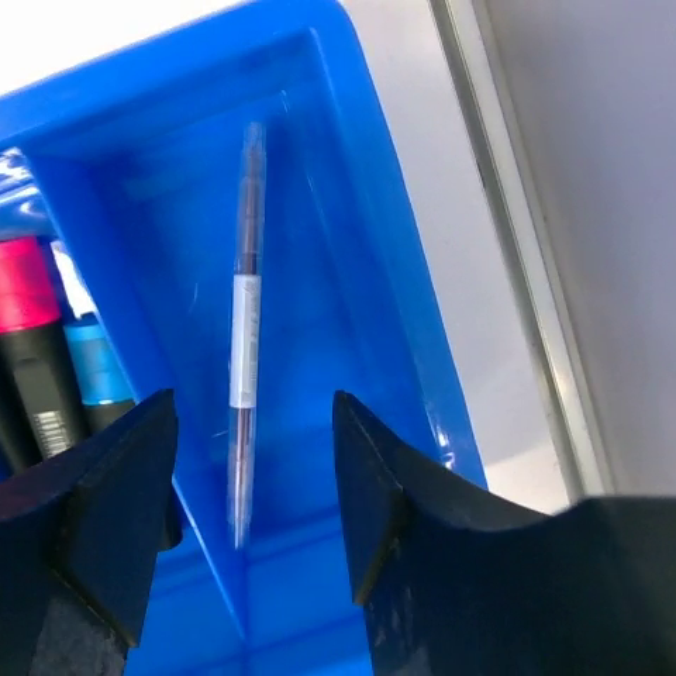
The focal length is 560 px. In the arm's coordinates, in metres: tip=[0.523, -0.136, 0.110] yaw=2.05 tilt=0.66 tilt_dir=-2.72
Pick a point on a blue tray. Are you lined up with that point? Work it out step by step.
Blue tray: at (126, 165)
Where the gripper would land, going straight down: (252, 346)
Gap right in the image ~ -0.047 m
Gap up in the image ~ 0.068 m
Image right, in the arm's axes = (cos(yaw), sin(yaw)) = (cos(2.05), sin(2.05)) = (-0.461, 0.887)
Image up, in the arm's axes = (-sin(yaw), cos(yaw)) = (-0.887, -0.461)
Move = gap right * image right + gap up * image up = -0.047 * (-0.461, 0.887) + 0.068 * (-0.887, -0.461) = (-0.039, -0.073) m
Goal = tip + move = (0.523, -0.136) + (-0.039, -0.073) = (0.484, -0.209) m
Distance to move = sqrt((-0.039)**2 + (-0.073)**2) = 0.083 m
Lined up (within 0.02 m)? 0.083 >= 0.02, so no
